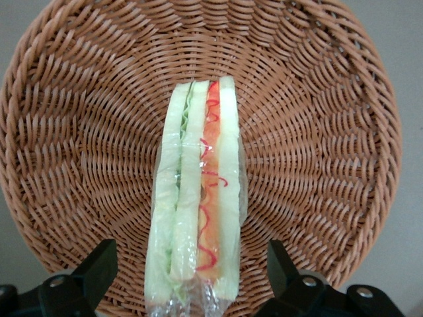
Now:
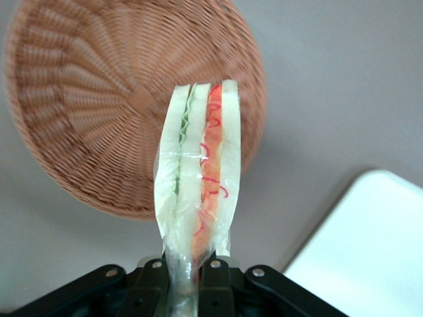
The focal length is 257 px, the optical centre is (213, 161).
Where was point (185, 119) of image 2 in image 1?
moved
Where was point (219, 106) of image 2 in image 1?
moved
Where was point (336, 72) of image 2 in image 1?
out of view
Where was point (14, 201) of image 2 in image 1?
out of view
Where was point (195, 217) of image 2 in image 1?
moved
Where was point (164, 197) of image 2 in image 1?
moved
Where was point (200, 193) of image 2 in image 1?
moved
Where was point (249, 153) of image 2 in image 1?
[348, 272]
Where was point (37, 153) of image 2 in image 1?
[19, 213]
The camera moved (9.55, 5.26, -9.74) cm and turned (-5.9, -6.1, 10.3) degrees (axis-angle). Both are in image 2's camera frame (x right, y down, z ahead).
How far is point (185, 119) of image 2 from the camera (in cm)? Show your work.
Same point in image 1: it moved, so can't triangulate
Depth ≈ 15.8 cm
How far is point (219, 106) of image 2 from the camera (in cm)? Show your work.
Same point in image 1: it moved, so can't triangulate
Depth ≈ 16.2 cm
